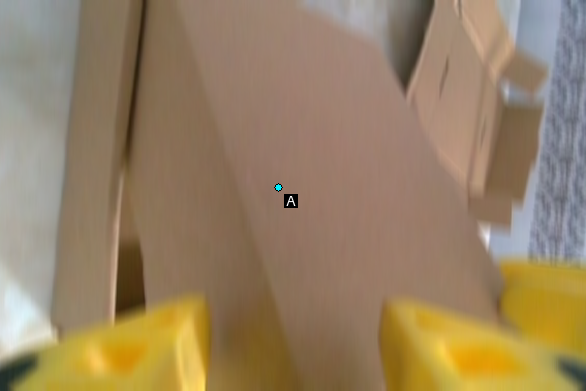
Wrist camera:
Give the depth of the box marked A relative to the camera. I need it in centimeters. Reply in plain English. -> Looks like 11.3 centimeters.
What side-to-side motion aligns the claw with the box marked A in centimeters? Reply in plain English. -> About 0.5 centimeters to the left, I think.
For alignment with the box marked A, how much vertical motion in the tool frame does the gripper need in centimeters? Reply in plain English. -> Looks like 1.8 centimeters up.
